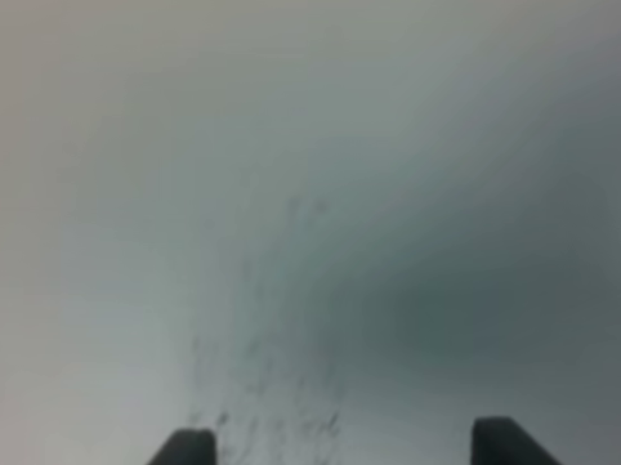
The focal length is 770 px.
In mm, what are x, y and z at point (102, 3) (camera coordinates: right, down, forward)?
(-68, -75, 260)

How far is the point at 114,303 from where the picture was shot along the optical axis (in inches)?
9.80

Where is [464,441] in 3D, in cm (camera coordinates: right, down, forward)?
(2.1, 2.9, 10.6)

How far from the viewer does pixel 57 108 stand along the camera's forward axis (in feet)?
0.839

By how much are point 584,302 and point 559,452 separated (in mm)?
48

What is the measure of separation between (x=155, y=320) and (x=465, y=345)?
100 mm

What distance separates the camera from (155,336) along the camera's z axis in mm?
248

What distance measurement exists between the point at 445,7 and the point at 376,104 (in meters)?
0.039

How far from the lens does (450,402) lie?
0.245 metres

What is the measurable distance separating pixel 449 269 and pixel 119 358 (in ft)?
0.359

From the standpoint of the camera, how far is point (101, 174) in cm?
25.3

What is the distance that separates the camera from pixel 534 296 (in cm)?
24.9

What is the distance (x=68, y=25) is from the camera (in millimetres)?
259

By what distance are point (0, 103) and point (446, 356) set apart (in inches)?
6.52

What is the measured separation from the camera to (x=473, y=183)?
253 millimetres

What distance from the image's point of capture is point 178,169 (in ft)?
0.832

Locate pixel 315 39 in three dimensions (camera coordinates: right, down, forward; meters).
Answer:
(0.001, -0.063, 0.258)

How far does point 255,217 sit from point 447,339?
2.88 inches
